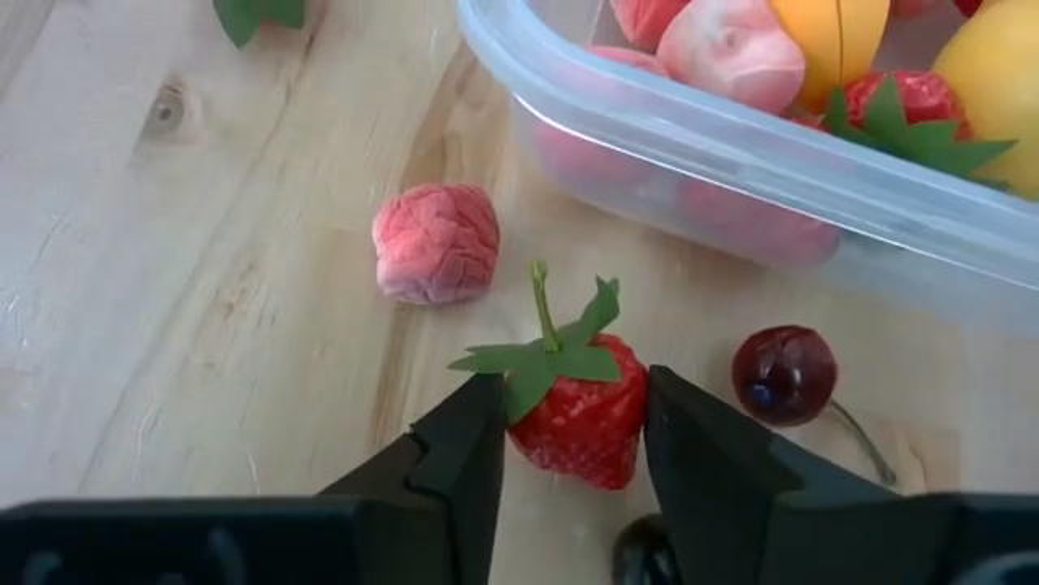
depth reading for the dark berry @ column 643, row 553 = 4.3 inches.
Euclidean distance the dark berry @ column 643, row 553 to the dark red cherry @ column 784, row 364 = 2.0 inches.
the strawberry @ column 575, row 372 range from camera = 4.0 inches.
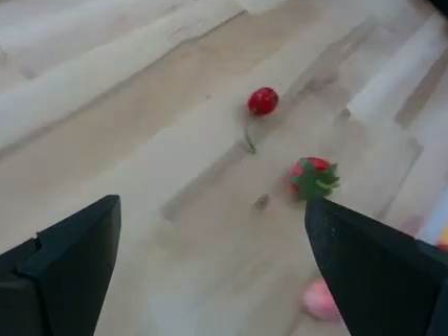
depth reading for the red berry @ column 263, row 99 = 11.1 inches.
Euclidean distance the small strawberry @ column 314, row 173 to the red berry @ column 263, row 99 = 2.9 inches.
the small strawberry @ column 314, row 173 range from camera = 10.0 inches.
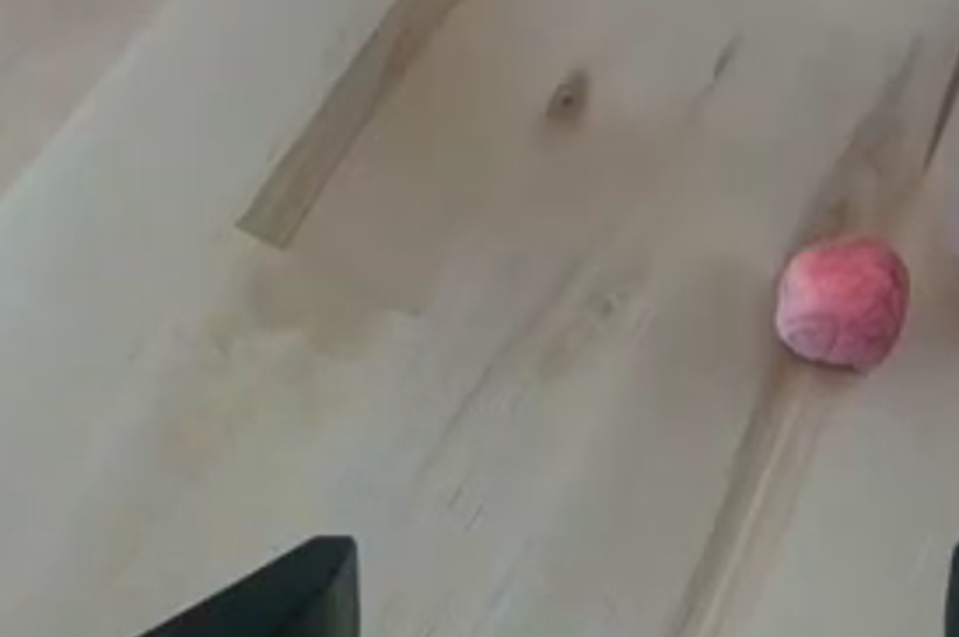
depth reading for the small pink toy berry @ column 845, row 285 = 9.2 inches.
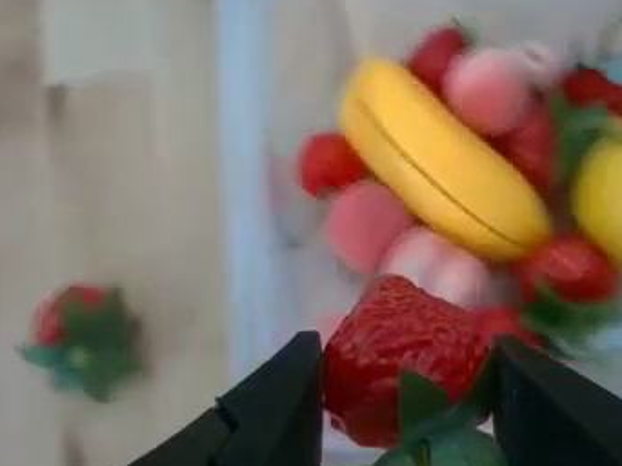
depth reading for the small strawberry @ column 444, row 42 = 8.3 inches.
